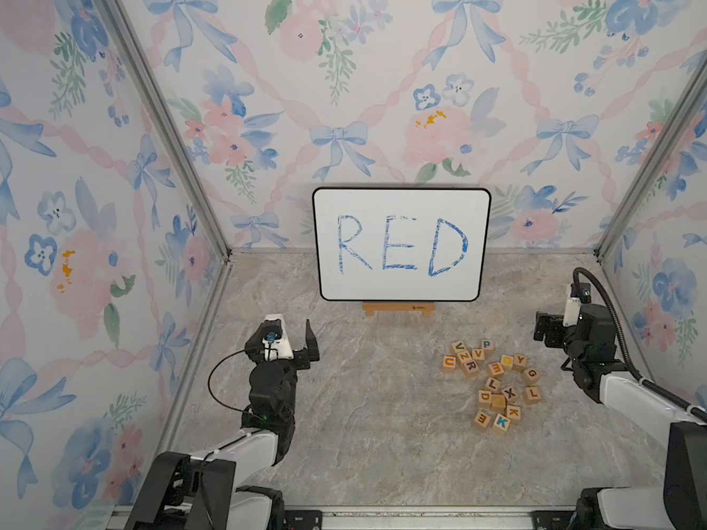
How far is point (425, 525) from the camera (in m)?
0.772
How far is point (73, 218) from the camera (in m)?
0.663
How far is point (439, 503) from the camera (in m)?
0.798
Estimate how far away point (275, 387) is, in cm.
65.1
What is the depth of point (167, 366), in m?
0.973
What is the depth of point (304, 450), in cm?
86.2
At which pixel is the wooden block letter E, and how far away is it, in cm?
(482, 419), 87.5 cm
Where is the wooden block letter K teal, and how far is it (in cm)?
(500, 424), 86.5 cm
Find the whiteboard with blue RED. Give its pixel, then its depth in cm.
(373, 244), 98.4 cm
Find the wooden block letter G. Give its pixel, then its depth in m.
(532, 375), 0.942 m
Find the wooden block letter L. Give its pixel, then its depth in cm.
(532, 394), 91.2 cm
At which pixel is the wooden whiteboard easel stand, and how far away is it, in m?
(426, 308), 1.041 m
